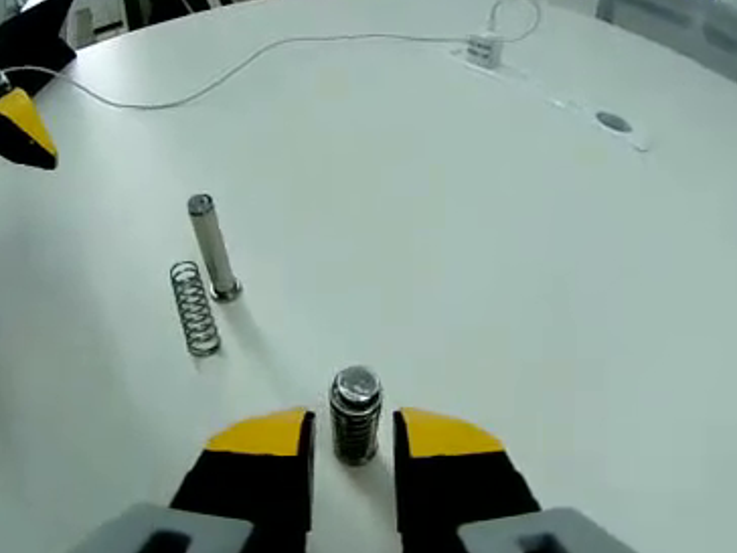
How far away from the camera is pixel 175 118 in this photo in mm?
339

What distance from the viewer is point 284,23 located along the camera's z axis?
548 millimetres

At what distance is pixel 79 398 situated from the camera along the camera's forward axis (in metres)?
0.162

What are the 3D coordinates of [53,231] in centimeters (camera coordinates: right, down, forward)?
(-21.5, -2.2, 23.3)

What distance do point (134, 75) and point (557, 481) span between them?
55.5cm

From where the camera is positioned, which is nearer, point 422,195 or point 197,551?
point 197,551

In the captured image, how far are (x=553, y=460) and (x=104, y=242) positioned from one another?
270 mm

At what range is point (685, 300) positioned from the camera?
0.209 meters

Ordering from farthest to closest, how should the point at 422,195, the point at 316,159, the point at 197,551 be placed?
1. the point at 316,159
2. the point at 422,195
3. the point at 197,551

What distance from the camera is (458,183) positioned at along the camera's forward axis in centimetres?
27.9

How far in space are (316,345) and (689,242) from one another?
26.3 centimetres

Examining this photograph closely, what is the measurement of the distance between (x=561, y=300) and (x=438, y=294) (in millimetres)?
68

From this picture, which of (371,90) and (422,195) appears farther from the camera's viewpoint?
(371,90)

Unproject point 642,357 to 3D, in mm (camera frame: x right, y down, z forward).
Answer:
(141, 47, 186)

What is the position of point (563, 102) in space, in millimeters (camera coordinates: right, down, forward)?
(205, -173, 383)

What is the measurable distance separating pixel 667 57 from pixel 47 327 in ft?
3.158

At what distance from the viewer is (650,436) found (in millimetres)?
157

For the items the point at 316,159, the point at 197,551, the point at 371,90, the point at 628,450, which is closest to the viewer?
the point at 197,551

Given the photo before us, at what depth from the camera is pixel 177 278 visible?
0.212m

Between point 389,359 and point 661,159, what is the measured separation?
325mm

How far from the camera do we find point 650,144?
336 mm

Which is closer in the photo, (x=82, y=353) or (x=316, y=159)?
(x=82, y=353)

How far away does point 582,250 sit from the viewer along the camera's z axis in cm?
23.9
